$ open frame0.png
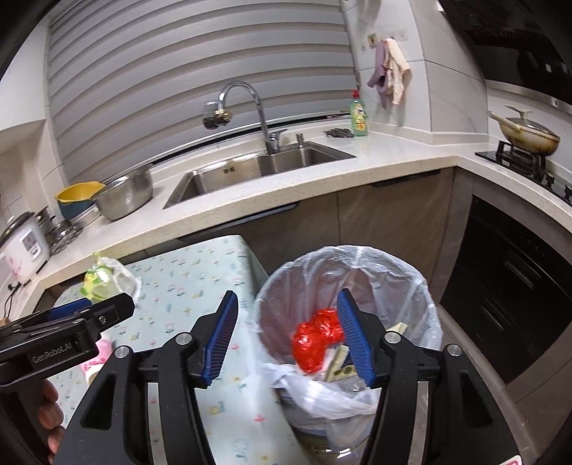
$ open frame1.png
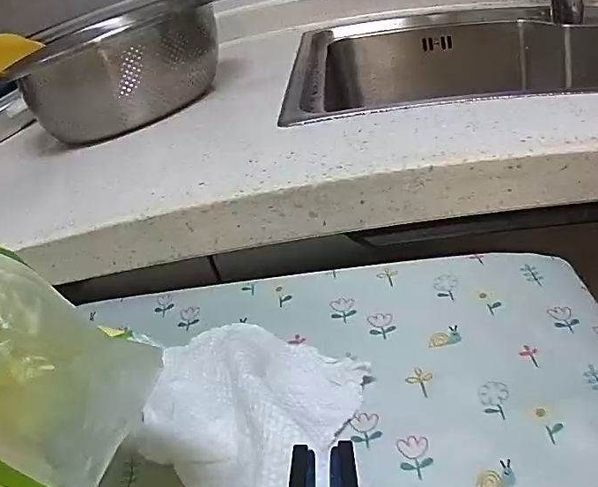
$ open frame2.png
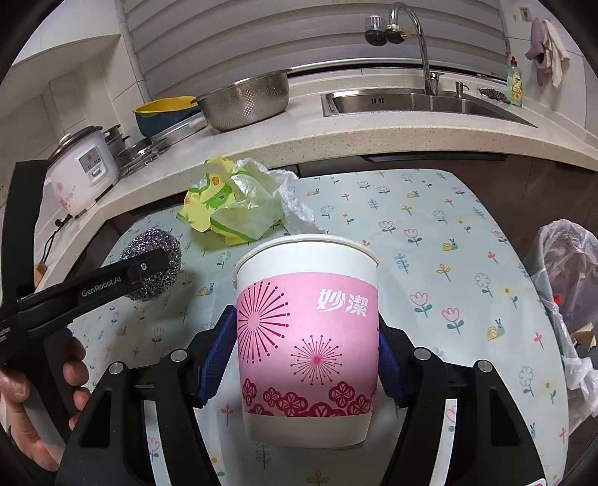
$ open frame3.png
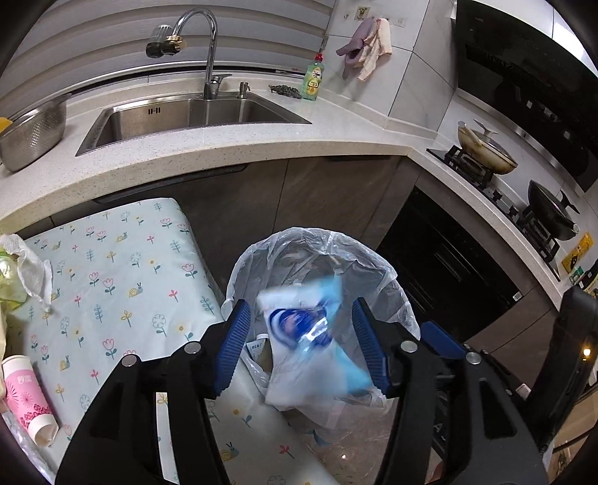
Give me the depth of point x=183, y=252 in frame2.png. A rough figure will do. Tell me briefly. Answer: Close to 29 centimetres.
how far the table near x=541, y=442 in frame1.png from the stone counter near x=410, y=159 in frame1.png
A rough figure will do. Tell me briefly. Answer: About 20 centimetres, straight-line.
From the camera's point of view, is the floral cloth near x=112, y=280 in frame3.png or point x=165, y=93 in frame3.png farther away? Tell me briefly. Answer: Probably point x=165, y=93 in frame3.png.
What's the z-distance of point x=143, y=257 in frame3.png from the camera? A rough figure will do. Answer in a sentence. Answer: It's 24 centimetres away.
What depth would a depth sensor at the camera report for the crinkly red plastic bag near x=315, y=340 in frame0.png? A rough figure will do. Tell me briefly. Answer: Roughly 32 centimetres.
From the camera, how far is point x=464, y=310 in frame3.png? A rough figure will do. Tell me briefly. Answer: 70 centimetres.
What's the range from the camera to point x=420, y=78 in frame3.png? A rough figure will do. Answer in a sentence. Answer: It's roughly 67 centimetres from the lens.
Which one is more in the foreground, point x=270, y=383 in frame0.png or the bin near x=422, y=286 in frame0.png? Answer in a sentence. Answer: I'd say point x=270, y=383 in frame0.png.
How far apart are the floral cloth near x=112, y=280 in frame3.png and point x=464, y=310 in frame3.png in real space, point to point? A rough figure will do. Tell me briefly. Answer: Approximately 103 centimetres.
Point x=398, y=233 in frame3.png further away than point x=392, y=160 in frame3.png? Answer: Yes
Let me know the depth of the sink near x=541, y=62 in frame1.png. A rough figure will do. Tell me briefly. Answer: Approximately 73 centimetres.
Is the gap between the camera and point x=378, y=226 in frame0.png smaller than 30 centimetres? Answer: No
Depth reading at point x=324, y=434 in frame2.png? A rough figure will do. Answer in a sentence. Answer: It's roughly 7 centimetres from the lens.
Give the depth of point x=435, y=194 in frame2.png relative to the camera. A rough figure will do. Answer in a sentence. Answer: The depth is 26 centimetres.
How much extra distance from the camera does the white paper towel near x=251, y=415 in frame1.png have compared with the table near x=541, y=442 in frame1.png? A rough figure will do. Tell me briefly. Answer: Estimated 4 centimetres.
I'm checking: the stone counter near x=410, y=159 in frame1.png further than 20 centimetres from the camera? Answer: Yes
